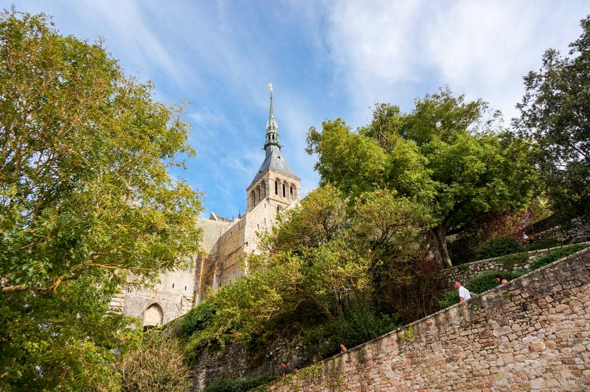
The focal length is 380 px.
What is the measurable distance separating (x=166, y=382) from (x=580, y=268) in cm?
1393

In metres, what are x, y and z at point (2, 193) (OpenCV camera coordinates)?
(-4.41, -0.04, 5.70)

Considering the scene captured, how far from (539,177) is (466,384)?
7.64 m

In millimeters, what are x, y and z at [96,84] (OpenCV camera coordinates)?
(-4028, -2268, 7656)

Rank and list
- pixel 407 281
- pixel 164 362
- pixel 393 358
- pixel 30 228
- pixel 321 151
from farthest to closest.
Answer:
pixel 321 151, pixel 164 362, pixel 407 281, pixel 393 358, pixel 30 228

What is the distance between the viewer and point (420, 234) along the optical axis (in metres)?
14.5

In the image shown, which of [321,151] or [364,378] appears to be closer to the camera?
[364,378]

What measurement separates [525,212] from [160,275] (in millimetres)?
33165

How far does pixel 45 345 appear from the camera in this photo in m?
6.52

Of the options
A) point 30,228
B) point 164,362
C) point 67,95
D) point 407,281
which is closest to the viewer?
point 30,228

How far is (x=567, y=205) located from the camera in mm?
12039

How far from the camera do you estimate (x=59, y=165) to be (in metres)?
7.01

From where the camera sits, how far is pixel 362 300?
12.6 meters

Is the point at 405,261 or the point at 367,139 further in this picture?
the point at 367,139

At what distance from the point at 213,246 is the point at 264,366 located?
31.9 meters

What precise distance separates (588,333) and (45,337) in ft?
32.3

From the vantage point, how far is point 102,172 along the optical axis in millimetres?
7184

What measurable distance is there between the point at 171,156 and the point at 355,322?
22.8 ft

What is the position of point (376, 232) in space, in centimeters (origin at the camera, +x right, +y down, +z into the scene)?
(280, 125, 1302)

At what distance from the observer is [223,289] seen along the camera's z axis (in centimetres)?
1505

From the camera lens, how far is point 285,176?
177ft

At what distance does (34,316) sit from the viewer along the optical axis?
6680mm
